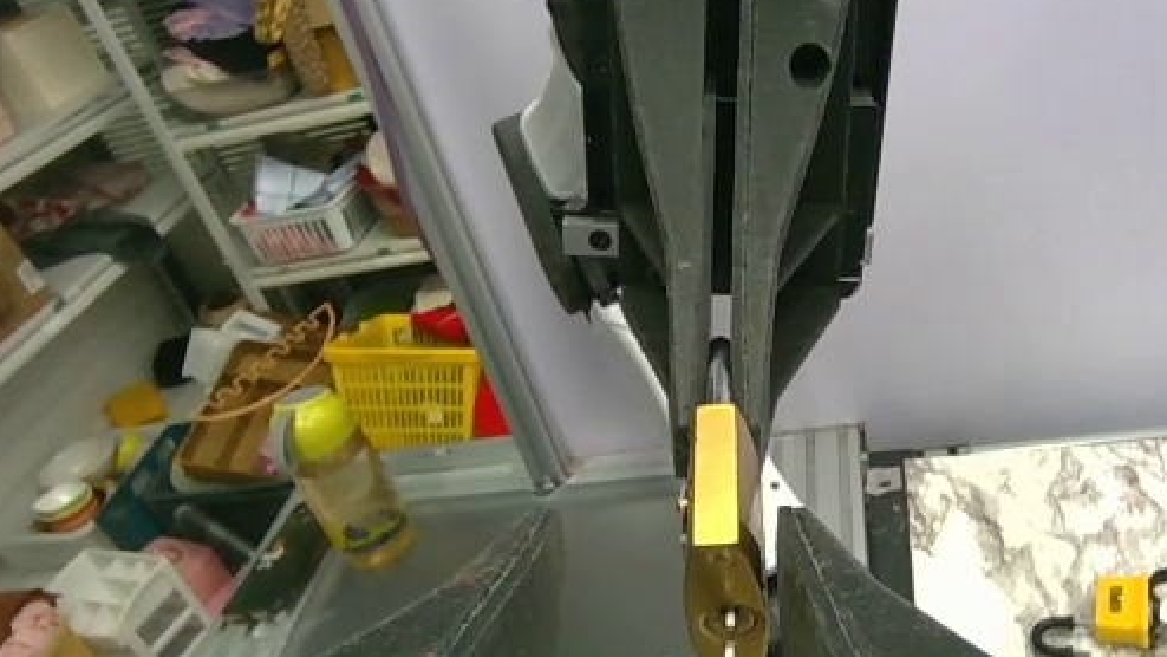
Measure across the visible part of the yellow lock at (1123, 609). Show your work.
Physical size ~ 4.4 cm
Endpoints: (1121, 644), (1126, 578)
Apparent size = sqrt((1126 - 1121)**2 + (644 - 578)**2) = 66 px
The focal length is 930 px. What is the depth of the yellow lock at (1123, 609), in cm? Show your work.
Depth = focal length * physical size / apparent size = 930 * 4.4 / 66 = 62.0 cm
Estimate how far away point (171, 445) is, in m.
2.189
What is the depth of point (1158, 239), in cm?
71.6
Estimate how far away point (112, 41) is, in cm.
209.4
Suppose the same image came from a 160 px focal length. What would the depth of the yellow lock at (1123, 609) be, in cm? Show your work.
Depth = focal length * physical size / apparent size = 160 * 4.4 / 66 = 10.7 cm
